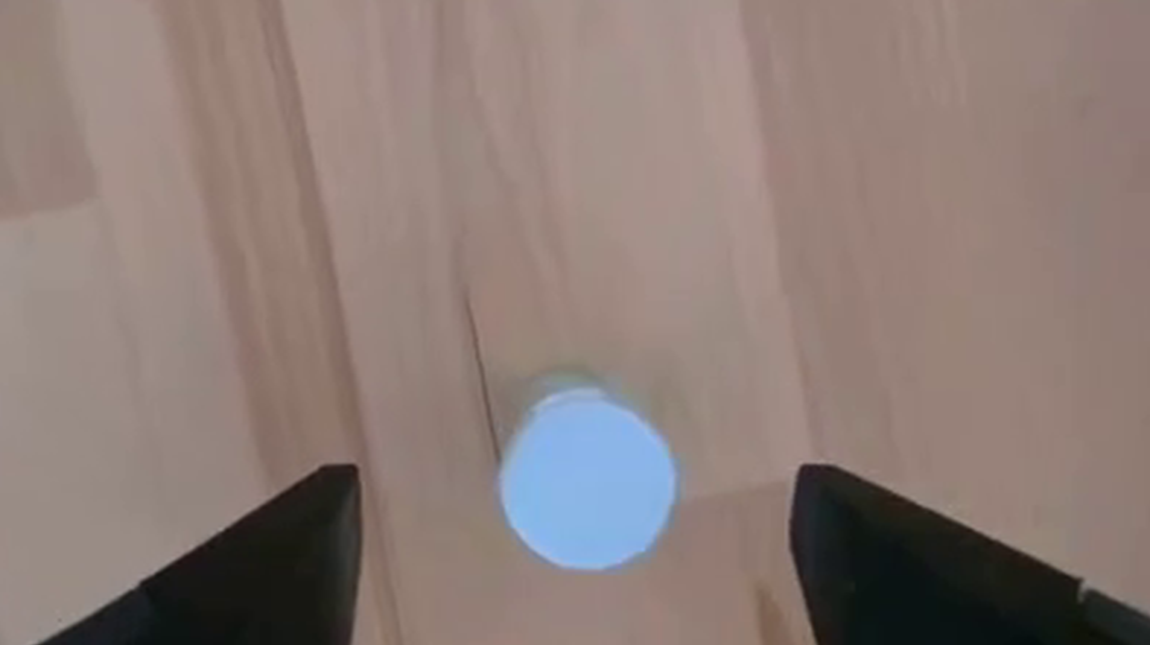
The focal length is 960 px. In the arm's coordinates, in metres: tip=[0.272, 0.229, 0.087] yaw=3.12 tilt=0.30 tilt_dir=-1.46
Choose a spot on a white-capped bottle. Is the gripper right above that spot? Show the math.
White-capped bottle: at (588, 477)
Going straight down, the gripper lands at: (584, 460)
Error right in the picture ≈ 0.001 m
Error up in the picture ≈ -0.003 m
Picture right, in the arm's axes = (cos(yaw), sin(yaw)) = (cos(3.12), sin(3.12)) = (-1.000, 0.022)
Picture up, in the arm's axes = (-sin(yaw), cos(yaw)) = (-0.022, -1.000)
Move = error right * picture right + error up * picture up = 0.001 * (-1.000, 0.022) + (-0.003) * (-0.022, -1.000) = (-0.001, 0.003) m
Goal = tip + move = (0.272, 0.229) + (-0.001, 0.003) = (0.271, 0.232) m
Distance to move = sqrt((-0.001)^2 + 0.003^2) = 0.003 m
Lined up (within 0.02 m)? 0.003 < 0.02, so yes
